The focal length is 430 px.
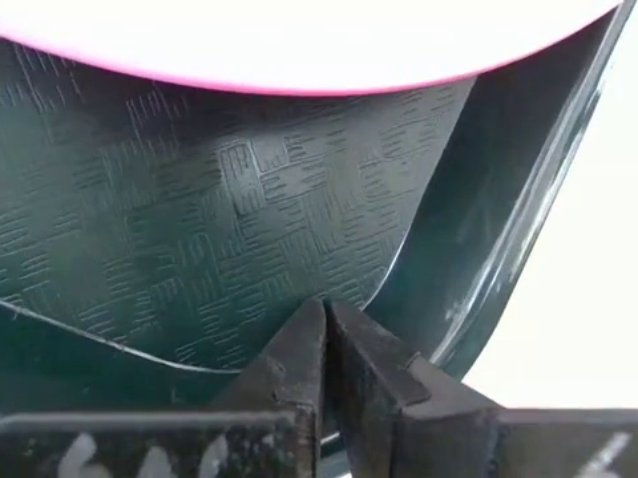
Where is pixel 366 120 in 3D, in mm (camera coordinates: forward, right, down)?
(134, 14, -36)

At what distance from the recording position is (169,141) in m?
0.116

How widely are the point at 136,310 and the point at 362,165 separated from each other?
0.263ft

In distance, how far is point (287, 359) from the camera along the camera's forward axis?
0.070 m

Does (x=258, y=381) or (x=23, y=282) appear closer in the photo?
(x=258, y=381)

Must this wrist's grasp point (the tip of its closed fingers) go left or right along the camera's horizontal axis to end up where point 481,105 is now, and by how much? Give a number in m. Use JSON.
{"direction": "right", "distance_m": 0.051}

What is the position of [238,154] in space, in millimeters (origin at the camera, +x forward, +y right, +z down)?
(122, -23, -24)

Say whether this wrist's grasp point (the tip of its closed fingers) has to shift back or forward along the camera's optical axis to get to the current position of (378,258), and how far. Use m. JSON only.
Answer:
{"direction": "forward", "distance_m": 0.030}

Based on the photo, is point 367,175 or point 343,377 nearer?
point 343,377

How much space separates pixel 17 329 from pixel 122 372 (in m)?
0.029

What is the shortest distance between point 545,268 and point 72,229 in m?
0.168

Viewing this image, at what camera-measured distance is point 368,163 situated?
0.447 ft

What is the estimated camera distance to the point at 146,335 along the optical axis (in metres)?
0.121

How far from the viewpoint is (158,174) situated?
0.117 m

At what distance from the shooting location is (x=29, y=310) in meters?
0.109

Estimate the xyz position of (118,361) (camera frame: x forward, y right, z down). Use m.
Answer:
(0.116, -0.056, 0.035)

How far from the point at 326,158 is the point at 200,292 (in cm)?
5.5

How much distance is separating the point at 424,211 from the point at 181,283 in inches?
3.17

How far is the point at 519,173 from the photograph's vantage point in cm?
13.8

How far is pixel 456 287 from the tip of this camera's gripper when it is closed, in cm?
4.8

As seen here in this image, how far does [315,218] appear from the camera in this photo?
5.22 inches

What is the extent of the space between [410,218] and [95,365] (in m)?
0.105

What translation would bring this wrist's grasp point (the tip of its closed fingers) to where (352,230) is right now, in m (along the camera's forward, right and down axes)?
(0.027, 0.009, -0.023)

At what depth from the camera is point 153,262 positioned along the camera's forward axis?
0.120m
